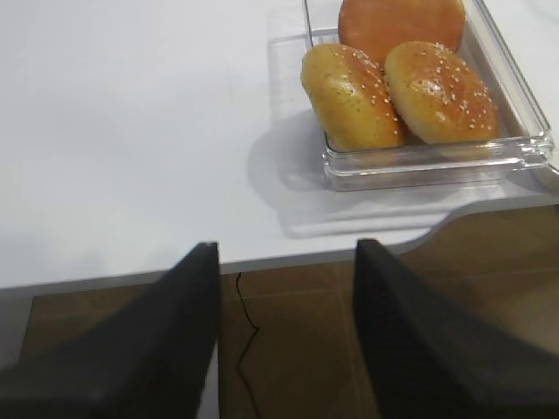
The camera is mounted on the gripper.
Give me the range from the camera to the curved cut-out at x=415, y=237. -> 11.3 inches
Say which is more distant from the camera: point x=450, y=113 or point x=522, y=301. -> point x=522, y=301
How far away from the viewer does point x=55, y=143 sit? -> 13.9 inches
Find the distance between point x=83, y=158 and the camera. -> 13.5 inches
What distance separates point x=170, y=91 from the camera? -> 14.8 inches
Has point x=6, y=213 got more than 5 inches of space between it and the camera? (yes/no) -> yes
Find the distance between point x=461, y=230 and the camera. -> 46.3 inches
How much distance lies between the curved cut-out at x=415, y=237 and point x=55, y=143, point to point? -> 11.2 inches
